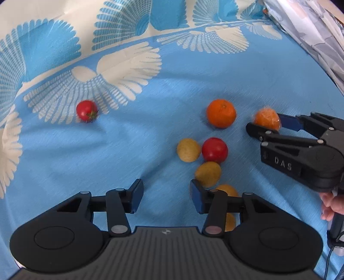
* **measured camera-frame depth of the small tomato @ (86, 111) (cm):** 19.2
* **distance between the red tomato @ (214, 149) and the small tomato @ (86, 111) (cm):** 16.8
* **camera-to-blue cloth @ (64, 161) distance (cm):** 17.5
